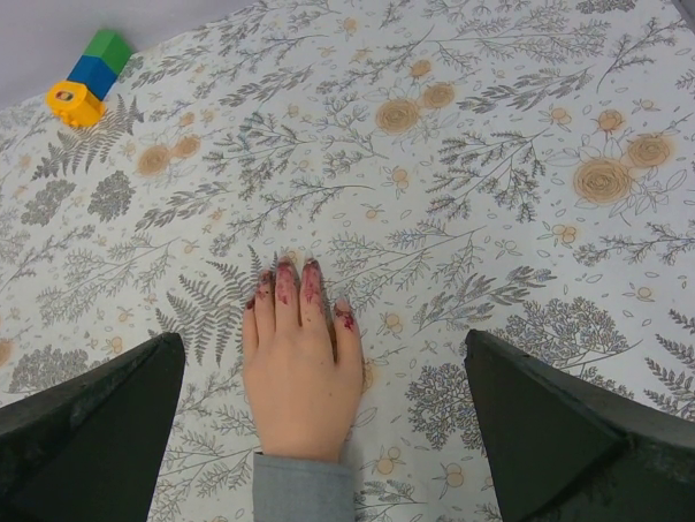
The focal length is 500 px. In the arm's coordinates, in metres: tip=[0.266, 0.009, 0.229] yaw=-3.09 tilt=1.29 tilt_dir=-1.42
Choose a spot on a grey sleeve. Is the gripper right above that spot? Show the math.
Grey sleeve: pixel (302, 489)
Spot straight below the gripper: (426, 430)
Gap right in the picture ~ -0.071 m
Gap up in the picture ~ -0.039 m
Picture right, in the arm's axes = (cos(yaw), sin(yaw)) = (cos(-3.09), sin(-3.09)) = (-0.999, -0.052)
Picture up, in the arm's axes = (-sin(yaw), cos(yaw)) = (0.052, -0.999)
Move = gap right * picture right + gap up * picture up = -0.071 * (-0.999, -0.052) + (-0.039) * (0.052, -0.999) = (0.069, 0.043) m
Target = tip + move = (0.266, 0.009) + (0.069, 0.043) = (0.335, 0.052) m
Distance to move = sqrt(0.069**2 + 0.043**2) = 0.081 m
Lined up (within 0.02 m)? 0.081 >= 0.02, so no
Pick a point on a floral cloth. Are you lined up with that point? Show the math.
Floral cloth: pixel (516, 164)
Spot straight below the gripper: (426, 430)
Gap right in the picture ~ 0.089 m
Gap up in the picture ~ 0.205 m
Picture right, in the arm's axes = (cos(yaw), sin(yaw)) = (cos(-3.09), sin(-3.09)) = (-0.999, -0.052)
Picture up, in the arm's axes = (-sin(yaw), cos(yaw)) = (0.052, -0.999)
Move = gap right * picture right + gap up * picture up = 0.089 * (-0.999, -0.052) + 0.205 * (0.052, -0.999) = (-0.078, -0.209) m
Target = tip + move = (0.266, 0.009) + (-0.078, -0.209) = (0.188, -0.200) m
Distance to move = sqrt((-0.078)**2 + (-0.209)**2) = 0.223 m
Lined up (within 0.02 m)? 0.223 >= 0.02, so no
